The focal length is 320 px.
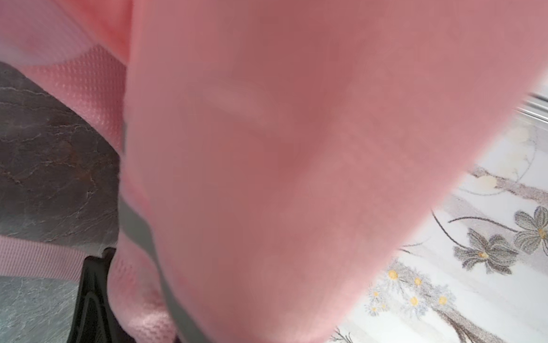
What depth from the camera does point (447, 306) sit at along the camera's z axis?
2.593 feet

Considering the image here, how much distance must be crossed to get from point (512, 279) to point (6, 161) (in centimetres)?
88.8

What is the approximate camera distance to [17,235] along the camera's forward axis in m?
0.183

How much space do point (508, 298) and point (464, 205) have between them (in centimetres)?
17.6

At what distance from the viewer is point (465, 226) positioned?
0.796 meters

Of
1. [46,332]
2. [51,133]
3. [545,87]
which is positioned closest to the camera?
[51,133]

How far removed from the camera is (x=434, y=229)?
80.9 cm

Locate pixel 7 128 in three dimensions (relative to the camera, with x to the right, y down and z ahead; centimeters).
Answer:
(-14.2, -2.0, 14.3)

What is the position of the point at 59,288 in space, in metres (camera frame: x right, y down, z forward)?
(-0.182, 0.094, 0.251)

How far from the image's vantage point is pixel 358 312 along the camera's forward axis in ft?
2.731

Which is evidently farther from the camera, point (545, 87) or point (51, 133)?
point (545, 87)

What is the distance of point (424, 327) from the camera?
0.798 m

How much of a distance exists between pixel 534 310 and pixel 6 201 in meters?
0.901

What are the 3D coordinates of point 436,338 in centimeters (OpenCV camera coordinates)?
(32.5, 32.1, 79.1)

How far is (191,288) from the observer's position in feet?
0.253

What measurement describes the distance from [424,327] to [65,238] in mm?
783

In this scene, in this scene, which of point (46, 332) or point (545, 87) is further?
point (545, 87)

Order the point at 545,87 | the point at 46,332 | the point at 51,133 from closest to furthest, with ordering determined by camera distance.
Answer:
the point at 51,133, the point at 46,332, the point at 545,87

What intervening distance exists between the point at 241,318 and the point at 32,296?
24.1 cm

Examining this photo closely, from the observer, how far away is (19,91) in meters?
0.139

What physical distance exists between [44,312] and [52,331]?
0.120 feet

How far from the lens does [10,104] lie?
0.455 feet
